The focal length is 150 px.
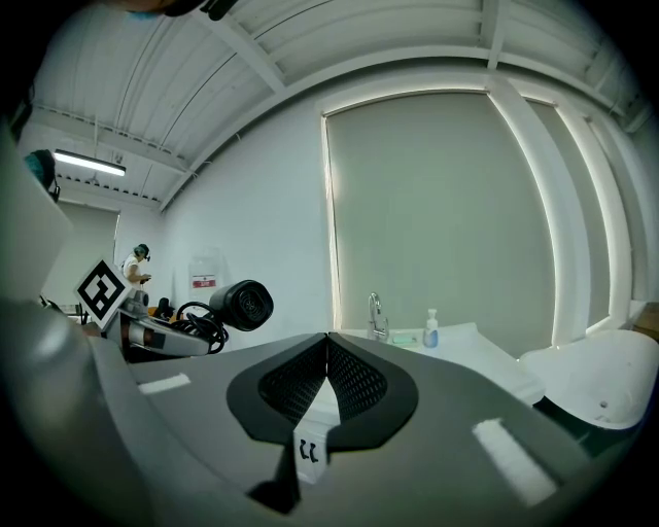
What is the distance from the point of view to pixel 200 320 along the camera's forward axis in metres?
0.187

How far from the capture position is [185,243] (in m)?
1.756

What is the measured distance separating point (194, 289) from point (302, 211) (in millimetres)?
1105

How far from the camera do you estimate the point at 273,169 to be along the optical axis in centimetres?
110.0

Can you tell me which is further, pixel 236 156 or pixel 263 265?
pixel 236 156

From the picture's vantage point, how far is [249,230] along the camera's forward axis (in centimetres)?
114.1

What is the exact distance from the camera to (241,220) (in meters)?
1.199

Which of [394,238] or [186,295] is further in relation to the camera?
[186,295]

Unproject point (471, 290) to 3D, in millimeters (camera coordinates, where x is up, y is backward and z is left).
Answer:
(-163, -664, -758)

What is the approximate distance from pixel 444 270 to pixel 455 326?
0.982 ft

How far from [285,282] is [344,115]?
1.422 meters

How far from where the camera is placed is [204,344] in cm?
17.7

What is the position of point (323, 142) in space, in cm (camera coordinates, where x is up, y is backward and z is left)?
(91.7, -103.8, 5.1)

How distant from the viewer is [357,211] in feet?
3.096

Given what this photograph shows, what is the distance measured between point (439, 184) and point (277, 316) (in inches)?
51.27

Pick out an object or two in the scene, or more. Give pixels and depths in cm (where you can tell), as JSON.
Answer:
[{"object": "counter", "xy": [469, 343]}, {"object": "dryer", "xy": [244, 306], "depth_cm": 18.8}]

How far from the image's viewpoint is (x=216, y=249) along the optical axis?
1.267 metres

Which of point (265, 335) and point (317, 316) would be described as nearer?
point (317, 316)
